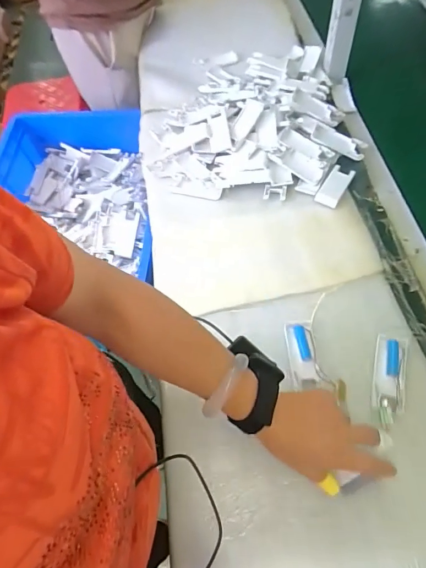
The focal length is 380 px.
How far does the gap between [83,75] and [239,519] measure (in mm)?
1060

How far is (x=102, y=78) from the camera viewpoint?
1.00 metres

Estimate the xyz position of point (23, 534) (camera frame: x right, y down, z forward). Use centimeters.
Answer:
(-8.1, 10.7, 16.4)

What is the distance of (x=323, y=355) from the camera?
53.6cm

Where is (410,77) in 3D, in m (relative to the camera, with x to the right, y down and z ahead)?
(0.616, -0.645, 1.193)

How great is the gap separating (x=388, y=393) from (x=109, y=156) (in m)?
0.86

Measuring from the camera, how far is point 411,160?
1378 millimetres

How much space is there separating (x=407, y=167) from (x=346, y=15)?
2.615ft

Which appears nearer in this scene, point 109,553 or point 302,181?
point 109,553

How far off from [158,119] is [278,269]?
0.44 m

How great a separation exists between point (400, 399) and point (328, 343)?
113 millimetres

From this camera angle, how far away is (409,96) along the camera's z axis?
1.25 meters

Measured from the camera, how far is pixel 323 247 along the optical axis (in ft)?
2.05

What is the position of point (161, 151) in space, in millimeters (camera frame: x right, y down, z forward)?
(-101, -262, 752)

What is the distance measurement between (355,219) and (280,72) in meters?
0.42

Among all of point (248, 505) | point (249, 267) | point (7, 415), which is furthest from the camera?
point (249, 267)

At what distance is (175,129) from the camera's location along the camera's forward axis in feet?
2.55

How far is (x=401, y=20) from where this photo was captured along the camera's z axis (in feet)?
3.53

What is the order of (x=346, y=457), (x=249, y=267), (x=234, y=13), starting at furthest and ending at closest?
(x=234, y=13), (x=249, y=267), (x=346, y=457)

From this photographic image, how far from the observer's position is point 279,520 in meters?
0.44

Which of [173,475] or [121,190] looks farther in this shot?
[121,190]

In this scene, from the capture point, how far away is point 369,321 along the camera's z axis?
1.792ft
